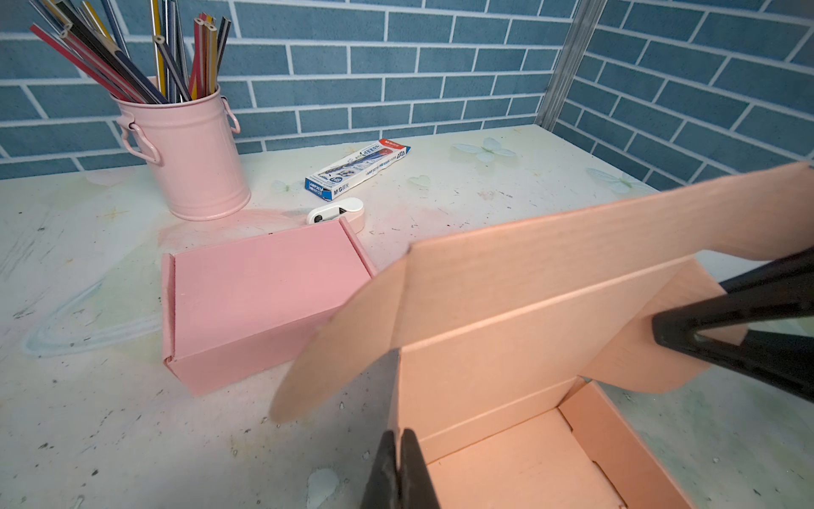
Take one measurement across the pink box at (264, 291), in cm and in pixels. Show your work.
True size ≈ 11.0 cm
Edge pixels: (253, 237), (279, 363)
Size in pixels = √((279 − 253)² + (363 − 237)²) = 129 px
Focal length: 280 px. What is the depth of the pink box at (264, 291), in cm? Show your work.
Depth = focal length × true size / size in pixels = 280 × 11.0 / 129 = 23.9 cm
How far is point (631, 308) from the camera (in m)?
0.141
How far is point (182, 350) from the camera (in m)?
0.185
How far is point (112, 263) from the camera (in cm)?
28.9
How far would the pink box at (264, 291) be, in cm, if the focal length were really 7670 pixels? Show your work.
Depth = focal length × true size / size in pixels = 7670 × 11.0 / 129 = 654.0 cm
